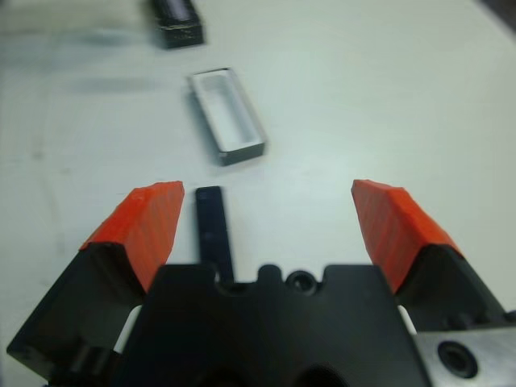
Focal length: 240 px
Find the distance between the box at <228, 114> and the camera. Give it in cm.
26.0 cm

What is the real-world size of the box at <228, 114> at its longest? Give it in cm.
10.7 cm

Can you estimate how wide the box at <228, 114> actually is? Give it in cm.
5.1 cm

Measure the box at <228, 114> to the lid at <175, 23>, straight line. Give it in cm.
12.2 cm

